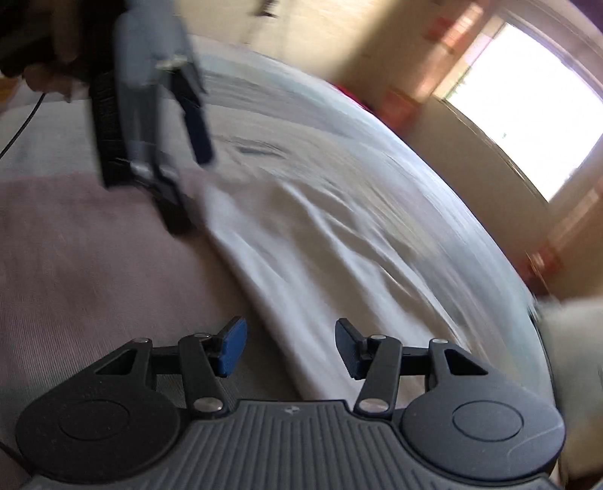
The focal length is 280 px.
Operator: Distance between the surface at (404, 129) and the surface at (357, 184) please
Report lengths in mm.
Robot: around 2168 millimetres
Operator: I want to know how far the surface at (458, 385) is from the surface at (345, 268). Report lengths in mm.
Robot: around 219 millimetres
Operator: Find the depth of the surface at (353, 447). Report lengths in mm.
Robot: around 48 millimetres
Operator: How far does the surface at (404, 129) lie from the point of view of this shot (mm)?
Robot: around 2148 millimetres
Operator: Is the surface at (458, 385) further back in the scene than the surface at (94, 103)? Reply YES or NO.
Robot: NO
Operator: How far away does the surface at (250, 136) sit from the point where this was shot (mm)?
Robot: around 384 millimetres
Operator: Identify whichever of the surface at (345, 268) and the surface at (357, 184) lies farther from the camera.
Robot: the surface at (357, 184)
